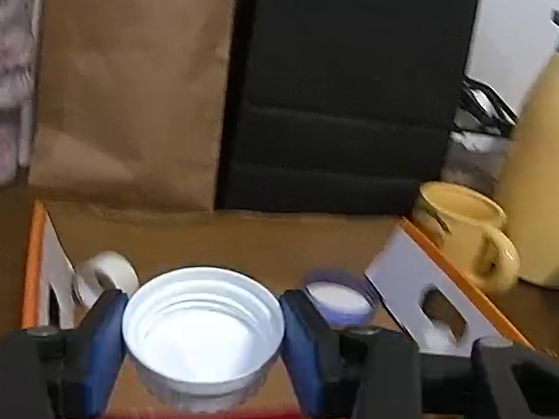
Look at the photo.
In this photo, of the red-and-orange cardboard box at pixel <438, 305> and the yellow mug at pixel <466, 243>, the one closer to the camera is the red-and-orange cardboard box.
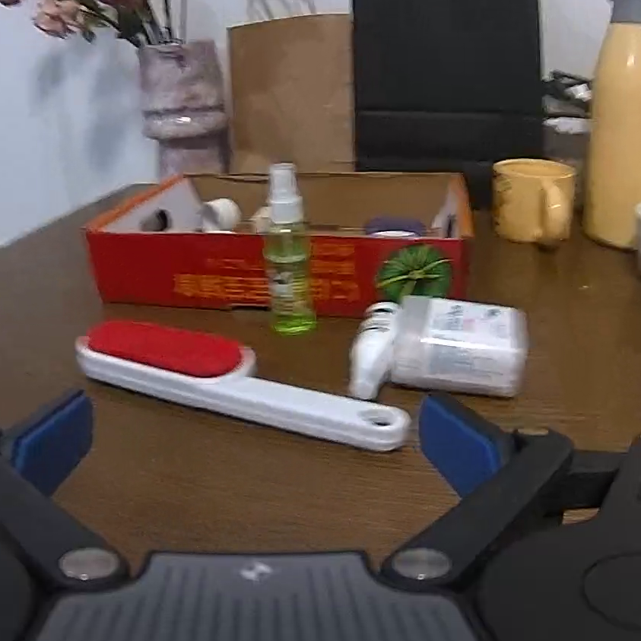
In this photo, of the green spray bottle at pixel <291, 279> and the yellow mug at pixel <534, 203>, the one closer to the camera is the green spray bottle.
